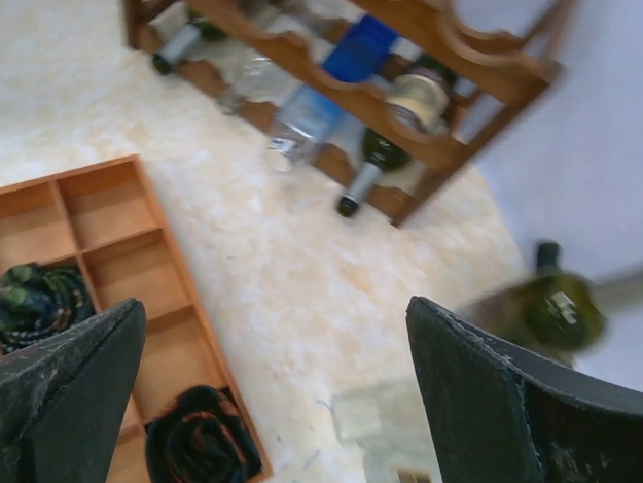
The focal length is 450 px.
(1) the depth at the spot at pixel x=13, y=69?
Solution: 19.9 inches
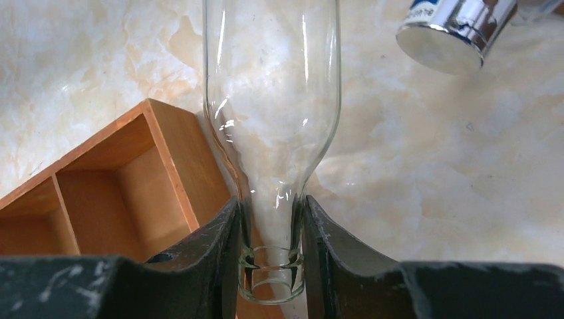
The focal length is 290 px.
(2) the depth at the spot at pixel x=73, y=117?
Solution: 9.9 inches
